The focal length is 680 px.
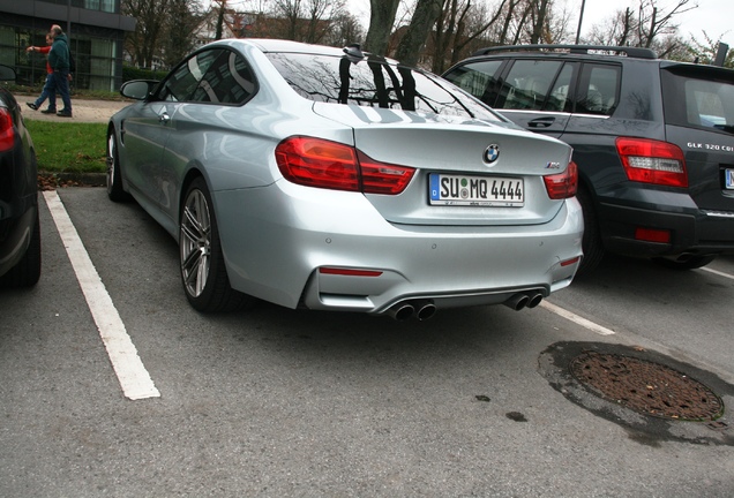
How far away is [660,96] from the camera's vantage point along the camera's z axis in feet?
16.4

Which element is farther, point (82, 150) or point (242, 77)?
point (82, 150)

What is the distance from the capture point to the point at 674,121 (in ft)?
15.9

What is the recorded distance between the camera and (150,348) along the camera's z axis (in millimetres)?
3299

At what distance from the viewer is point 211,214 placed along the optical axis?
11.7 feet

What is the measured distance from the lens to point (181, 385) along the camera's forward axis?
2.95 metres

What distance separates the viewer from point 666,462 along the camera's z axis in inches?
109

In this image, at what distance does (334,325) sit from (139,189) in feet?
7.42

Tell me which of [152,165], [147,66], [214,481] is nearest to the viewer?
[214,481]

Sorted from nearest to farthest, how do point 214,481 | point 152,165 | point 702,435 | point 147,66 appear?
point 214,481 → point 702,435 → point 152,165 → point 147,66

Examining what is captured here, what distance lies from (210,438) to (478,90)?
5126 millimetres

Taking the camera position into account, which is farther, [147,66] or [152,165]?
[147,66]

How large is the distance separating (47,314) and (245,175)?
53.1 inches

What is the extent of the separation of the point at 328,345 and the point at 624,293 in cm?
289

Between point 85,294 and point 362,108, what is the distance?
1.97 meters

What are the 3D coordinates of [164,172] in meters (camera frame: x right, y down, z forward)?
(-1.32, -0.50, 4.43)

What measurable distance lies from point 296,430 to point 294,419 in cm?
10

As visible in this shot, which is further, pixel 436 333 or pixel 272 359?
pixel 436 333

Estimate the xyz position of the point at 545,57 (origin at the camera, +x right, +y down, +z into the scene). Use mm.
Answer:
(1602, -1726, 6109)

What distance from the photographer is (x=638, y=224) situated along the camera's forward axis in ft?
15.8

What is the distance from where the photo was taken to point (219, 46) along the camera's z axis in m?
4.45

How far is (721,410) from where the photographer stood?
3.36m

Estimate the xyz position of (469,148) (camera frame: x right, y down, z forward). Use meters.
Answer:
(0.48, -0.48, 3.21)
